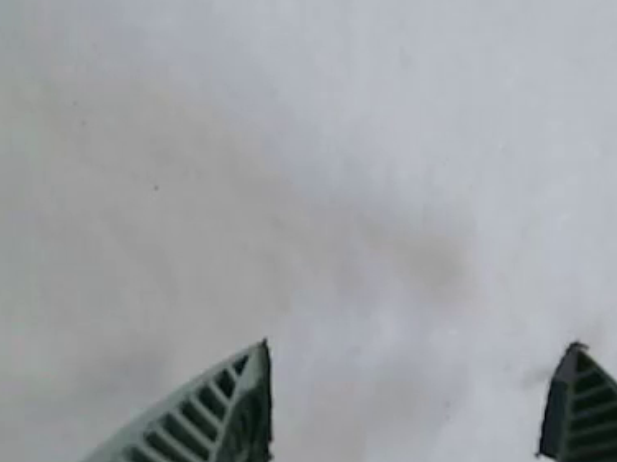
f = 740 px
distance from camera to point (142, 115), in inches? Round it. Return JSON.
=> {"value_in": 5}
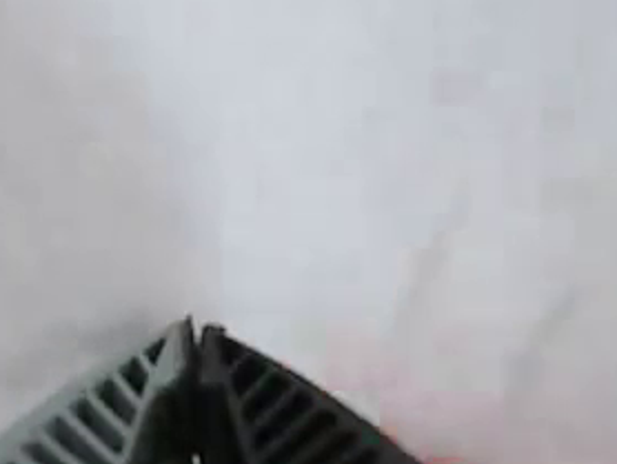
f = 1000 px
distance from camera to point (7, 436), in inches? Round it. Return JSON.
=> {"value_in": 4}
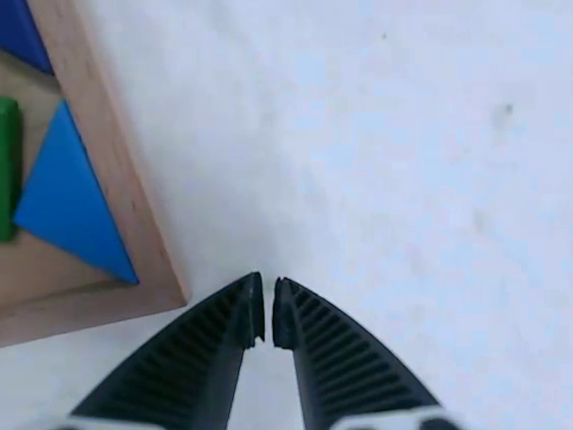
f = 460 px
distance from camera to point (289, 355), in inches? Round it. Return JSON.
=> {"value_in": 6}
